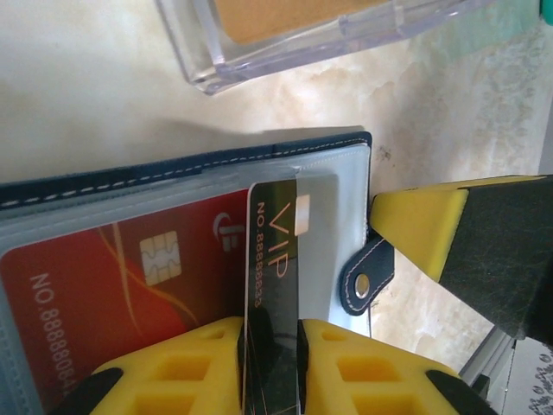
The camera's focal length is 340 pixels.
With a tolerance of 10 millimeters, is the gripper pointed at the black VIP card at (275,251)? Write 1 for yes and 0 for no.
0

What's the lateral misalignment of the red card at (112,285) relative to the jaws? In mm, please.
33 millimeters left.

